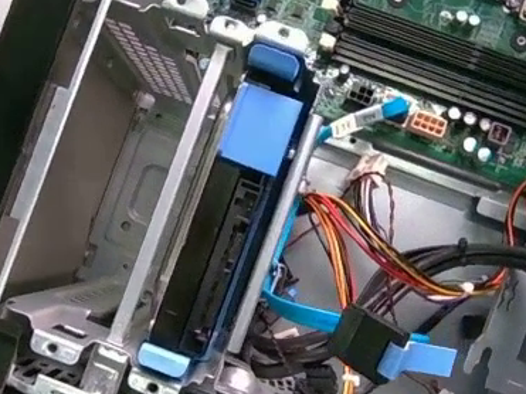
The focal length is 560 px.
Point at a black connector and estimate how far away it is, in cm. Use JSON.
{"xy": [360, 339], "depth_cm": 13.7}
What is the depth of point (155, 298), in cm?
19.5
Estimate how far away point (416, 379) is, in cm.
33.5
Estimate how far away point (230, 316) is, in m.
0.198
